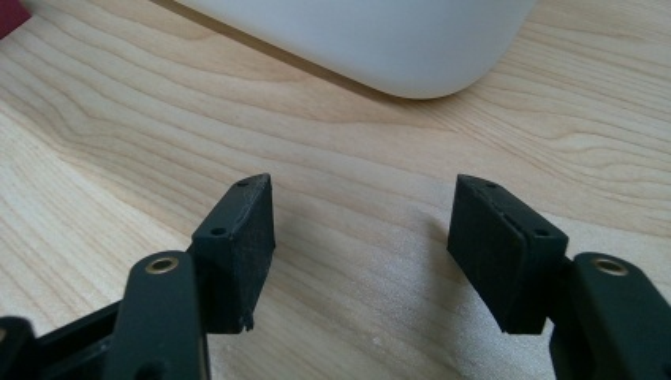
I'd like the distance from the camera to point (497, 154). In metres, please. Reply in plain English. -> The distance from the camera to point (497, 154) is 0.123 metres.
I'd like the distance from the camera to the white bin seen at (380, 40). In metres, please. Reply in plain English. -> The distance from the camera to the white bin seen at (380, 40) is 0.106 metres.
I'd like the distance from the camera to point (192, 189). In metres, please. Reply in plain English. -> The distance from the camera to point (192, 189) is 0.116 metres.
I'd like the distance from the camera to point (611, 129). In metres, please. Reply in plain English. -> The distance from the camera to point (611, 129) is 0.129 metres.
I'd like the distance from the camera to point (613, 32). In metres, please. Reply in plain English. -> The distance from the camera to point (613, 32) is 0.157 metres.
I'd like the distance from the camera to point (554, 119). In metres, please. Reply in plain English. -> The distance from the camera to point (554, 119) is 0.131 metres.
